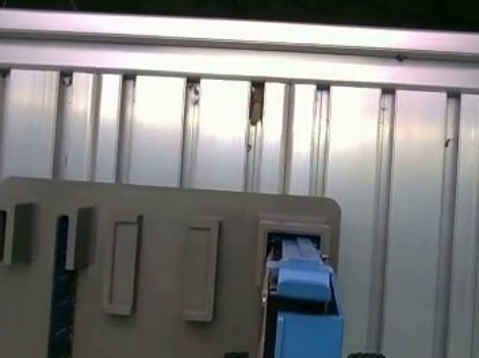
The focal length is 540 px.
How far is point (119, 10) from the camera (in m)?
1.174
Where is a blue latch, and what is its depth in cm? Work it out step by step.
Location: (309, 338)
Opposite edges: (277, 320), (343, 318)
Apparent size = sqrt((343 - 277)^2 + (320 - 318)^2) = 66 px
Actual size: about 2.1 cm
Depth = focal length * actual size / apparent size = 540 * 2.1 / 66 = 17.2 cm
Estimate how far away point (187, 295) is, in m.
0.311
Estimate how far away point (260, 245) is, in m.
0.283
